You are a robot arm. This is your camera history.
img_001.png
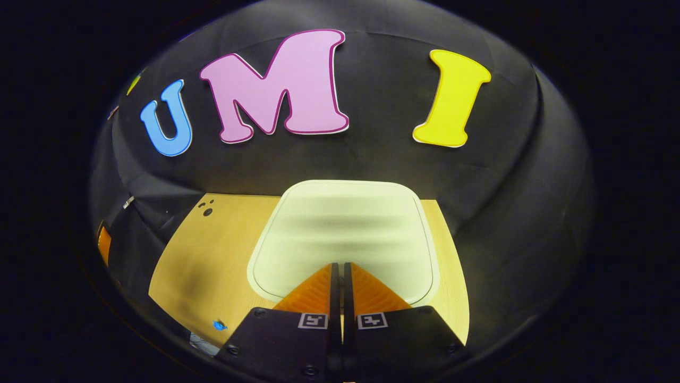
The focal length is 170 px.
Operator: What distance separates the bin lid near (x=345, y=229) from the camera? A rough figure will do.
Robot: approximately 0.20 meters
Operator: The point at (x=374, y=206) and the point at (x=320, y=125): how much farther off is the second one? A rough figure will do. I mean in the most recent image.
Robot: approximately 0.12 meters
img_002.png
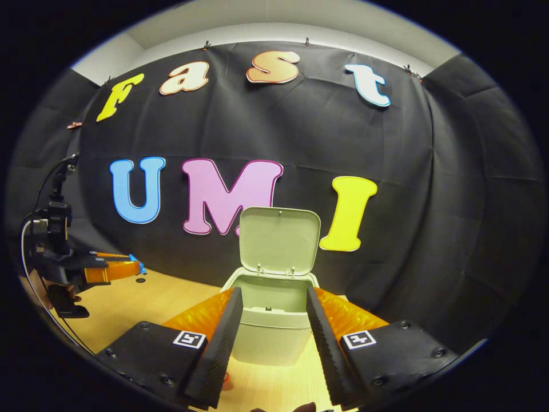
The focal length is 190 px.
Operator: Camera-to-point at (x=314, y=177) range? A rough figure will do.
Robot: approximately 0.57 meters
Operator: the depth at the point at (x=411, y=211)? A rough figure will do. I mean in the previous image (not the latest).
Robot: approximately 0.21 meters
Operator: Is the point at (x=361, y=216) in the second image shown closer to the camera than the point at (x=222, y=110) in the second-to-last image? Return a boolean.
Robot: false
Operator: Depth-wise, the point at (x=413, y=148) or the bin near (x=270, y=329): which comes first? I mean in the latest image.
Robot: the bin near (x=270, y=329)
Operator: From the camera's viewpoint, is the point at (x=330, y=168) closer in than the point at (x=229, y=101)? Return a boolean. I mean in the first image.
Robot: false
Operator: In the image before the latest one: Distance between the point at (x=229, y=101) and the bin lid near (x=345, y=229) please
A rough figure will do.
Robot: approximately 0.41 meters
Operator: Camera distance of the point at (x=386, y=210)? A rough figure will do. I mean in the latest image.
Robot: approximately 0.58 meters
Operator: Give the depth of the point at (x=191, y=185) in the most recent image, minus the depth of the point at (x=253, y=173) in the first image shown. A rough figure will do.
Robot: 0.08 meters
